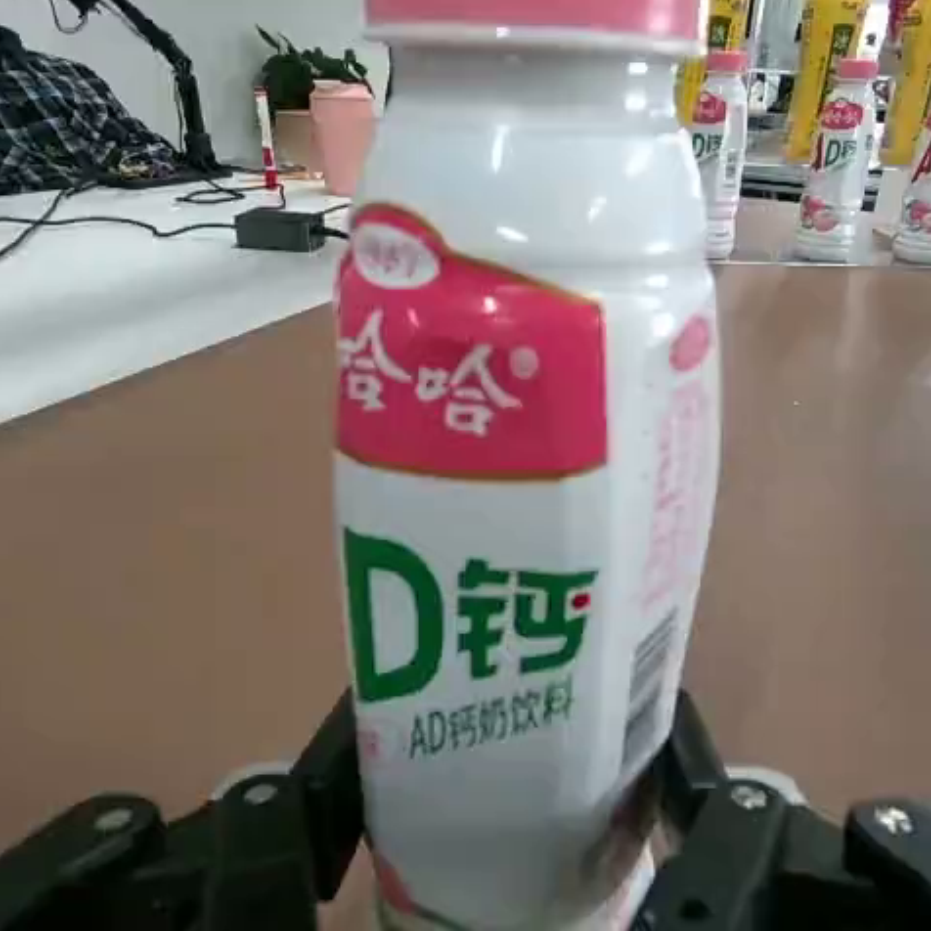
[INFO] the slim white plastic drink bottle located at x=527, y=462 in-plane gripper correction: 0.006 metres to the right, 0.061 metres up
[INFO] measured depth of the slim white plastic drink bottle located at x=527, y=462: 0.083 metres
